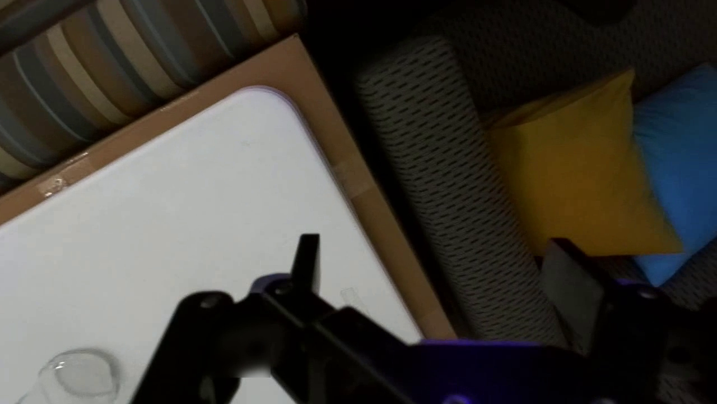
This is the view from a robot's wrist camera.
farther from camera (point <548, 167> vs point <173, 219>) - Point <548, 167>
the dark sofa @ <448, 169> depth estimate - 53.8 cm
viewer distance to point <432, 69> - 50.3 cm
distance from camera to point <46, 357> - 50.3 cm
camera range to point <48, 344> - 49.8 cm
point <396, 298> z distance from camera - 52.9 cm
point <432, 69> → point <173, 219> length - 35.3 cm
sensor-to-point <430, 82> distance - 50.6 cm
